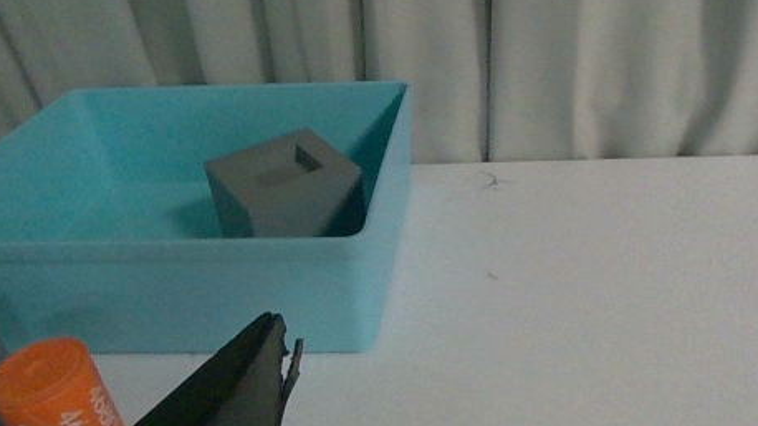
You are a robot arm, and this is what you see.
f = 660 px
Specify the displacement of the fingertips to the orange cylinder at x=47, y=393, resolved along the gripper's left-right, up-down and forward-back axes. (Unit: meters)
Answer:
left: 0.223, down: 0.192, forward: 0.152
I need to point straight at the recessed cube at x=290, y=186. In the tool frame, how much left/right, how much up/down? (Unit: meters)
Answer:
left: 0.143, down: 0.182
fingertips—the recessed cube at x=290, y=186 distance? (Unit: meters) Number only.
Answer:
0.408
